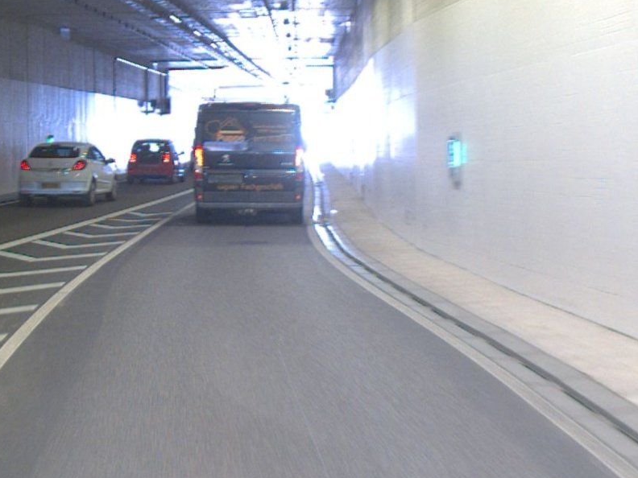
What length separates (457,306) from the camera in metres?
11.9

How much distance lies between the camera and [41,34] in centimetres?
3955

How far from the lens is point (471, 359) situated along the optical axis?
360 inches

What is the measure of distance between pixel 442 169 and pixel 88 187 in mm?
14537

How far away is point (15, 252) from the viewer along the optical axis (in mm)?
17840

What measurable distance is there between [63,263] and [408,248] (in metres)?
4.78

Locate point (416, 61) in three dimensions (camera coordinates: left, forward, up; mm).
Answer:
(-1371, 18054, 2359)

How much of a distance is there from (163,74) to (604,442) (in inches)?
2400

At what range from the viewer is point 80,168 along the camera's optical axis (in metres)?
29.1

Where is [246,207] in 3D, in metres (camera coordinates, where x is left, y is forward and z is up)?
(1.29, 23.03, 0.53)

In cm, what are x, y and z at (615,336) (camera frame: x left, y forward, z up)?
(-224, 991, -70)

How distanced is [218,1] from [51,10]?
16.5 feet

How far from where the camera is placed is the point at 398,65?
20610 mm

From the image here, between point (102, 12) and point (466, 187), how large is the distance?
942 inches

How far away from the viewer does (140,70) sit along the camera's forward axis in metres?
59.1

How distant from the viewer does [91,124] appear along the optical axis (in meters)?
46.8

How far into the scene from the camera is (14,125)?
3621 centimetres
